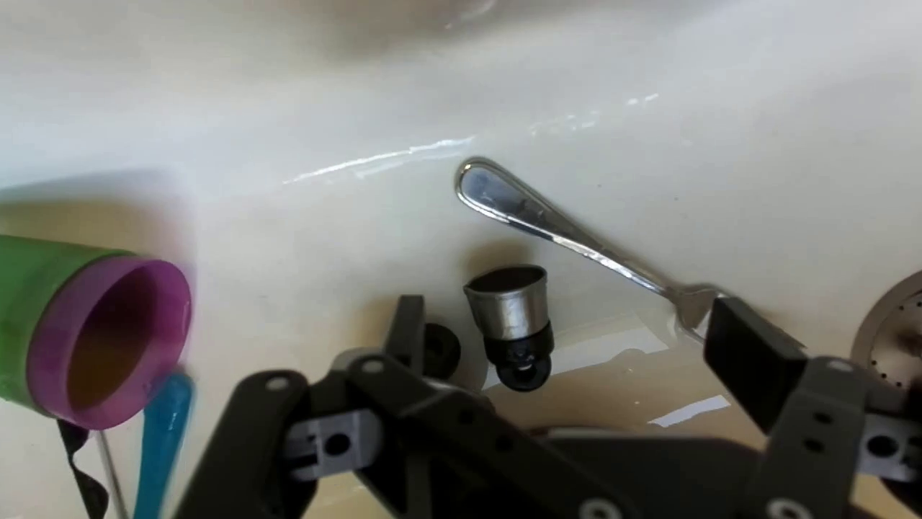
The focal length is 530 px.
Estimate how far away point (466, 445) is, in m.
0.08
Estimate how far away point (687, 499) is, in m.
0.08
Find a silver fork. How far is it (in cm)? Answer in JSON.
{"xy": [577, 244], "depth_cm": 27.8}
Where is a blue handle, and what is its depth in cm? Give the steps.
Position in the image: (164, 440)
Endpoints: (141, 439), (179, 450)
Apparent span = √((179 − 141)² + (450 − 439)²) = 40 px
Real span ≈ 2.1 cm
Distance = focal length × real span / apparent span = 530 × 2.1 / 40 = 27.8 cm
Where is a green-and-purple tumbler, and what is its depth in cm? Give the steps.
Position in the image: (53, 349)
Endpoints: (77, 425), (99, 247)
Apparent span = √((99 − 77)² + (425 − 247)²) = 179 px
Real span ≈ 7.5 cm
Distance = focal length × real span / apparent span = 530 × 7.5 / 179 = 22.2 cm
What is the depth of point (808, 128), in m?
0.27
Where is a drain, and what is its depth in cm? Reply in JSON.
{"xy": [889, 339], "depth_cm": 29.8}
